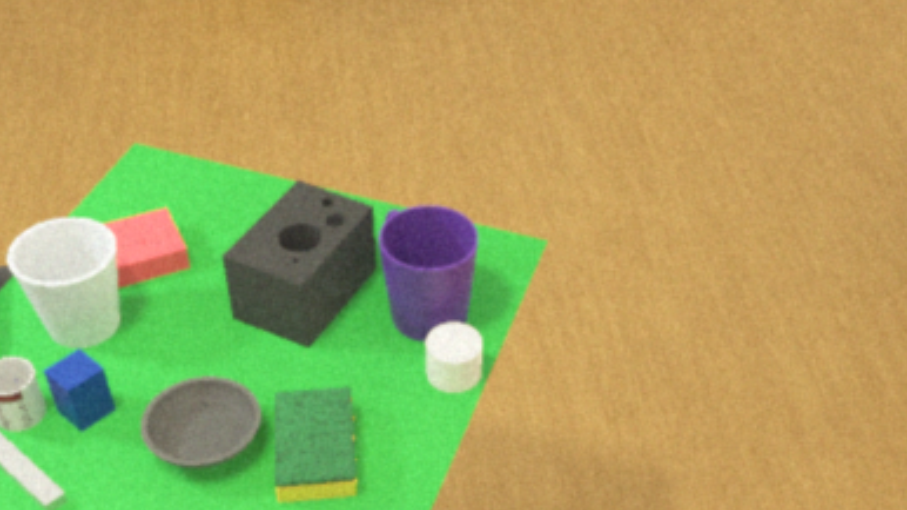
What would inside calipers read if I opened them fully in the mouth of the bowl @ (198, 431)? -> around 7.8 centimeters
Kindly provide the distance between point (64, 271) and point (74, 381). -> around 13.9 centimeters
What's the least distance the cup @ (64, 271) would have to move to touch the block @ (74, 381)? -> around 4.2 centimeters
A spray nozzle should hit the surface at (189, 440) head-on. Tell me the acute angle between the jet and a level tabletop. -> around 90°
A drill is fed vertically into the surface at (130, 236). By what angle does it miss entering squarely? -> around 0°
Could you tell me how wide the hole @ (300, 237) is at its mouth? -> around 3.6 centimeters
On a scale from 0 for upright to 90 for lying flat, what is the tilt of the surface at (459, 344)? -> around 90°
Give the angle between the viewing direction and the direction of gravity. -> around 48°
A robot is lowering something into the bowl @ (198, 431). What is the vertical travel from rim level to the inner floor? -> around 2.0 centimeters
